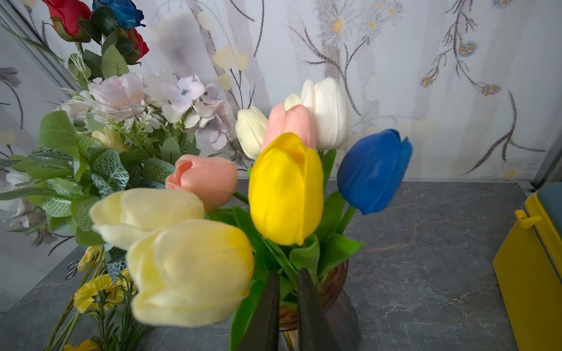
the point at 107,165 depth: 17.0 cm
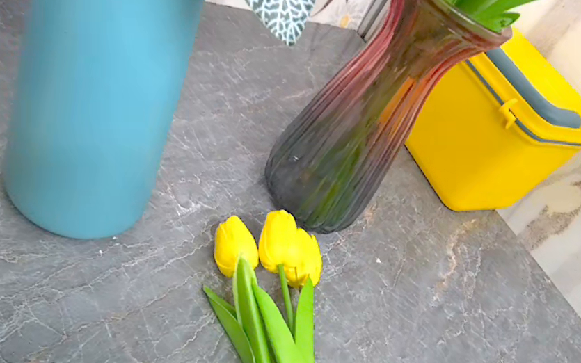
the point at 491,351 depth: 45.6 cm
